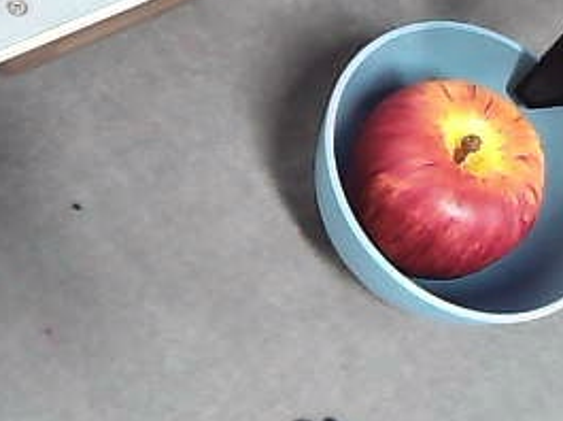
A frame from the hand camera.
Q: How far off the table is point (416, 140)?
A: Approximately 2.4 in
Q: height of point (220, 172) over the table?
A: Approximately 0.0 in
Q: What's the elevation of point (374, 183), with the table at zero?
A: Approximately 1.9 in
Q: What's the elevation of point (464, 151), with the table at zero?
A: Approximately 2.5 in
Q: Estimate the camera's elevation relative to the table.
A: Approximately 14.3 in
